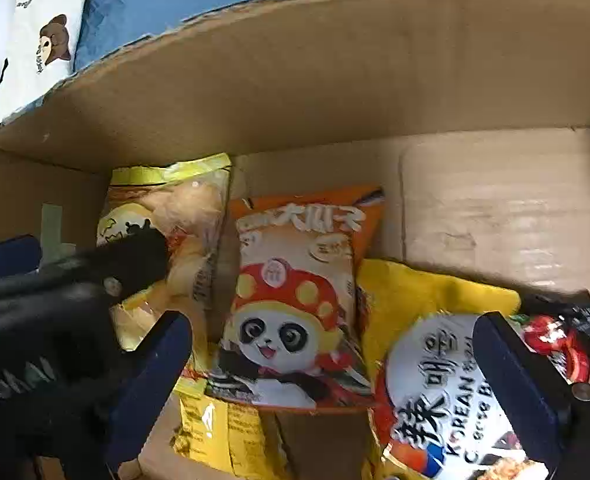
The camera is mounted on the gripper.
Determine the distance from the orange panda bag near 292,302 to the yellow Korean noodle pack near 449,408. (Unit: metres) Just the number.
0.08
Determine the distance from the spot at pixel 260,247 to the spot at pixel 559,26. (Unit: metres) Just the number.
0.15
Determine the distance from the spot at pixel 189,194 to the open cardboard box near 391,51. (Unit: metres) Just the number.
0.13
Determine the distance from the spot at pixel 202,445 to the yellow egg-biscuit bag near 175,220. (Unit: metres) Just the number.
0.13
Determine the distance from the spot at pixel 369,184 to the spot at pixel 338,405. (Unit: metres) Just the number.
0.10
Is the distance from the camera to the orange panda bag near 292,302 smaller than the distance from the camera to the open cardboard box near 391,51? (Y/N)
N.
